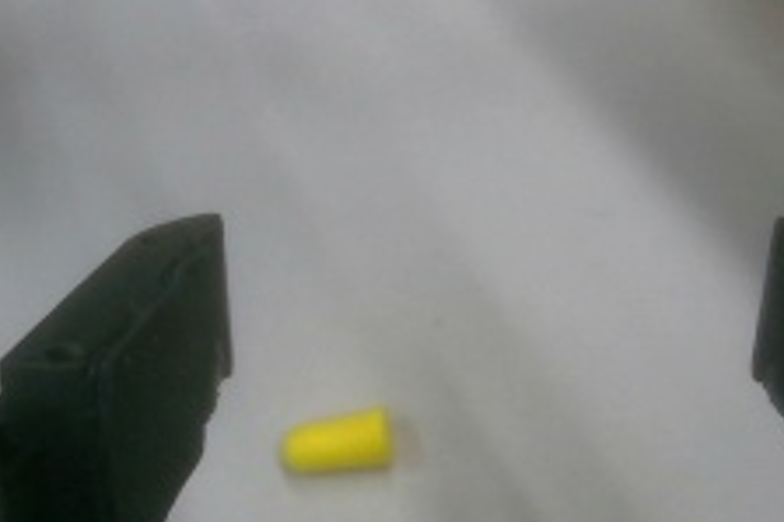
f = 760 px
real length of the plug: 2.5 centimetres.
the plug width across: 1.2 centimetres.
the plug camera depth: 16.4 centimetres.
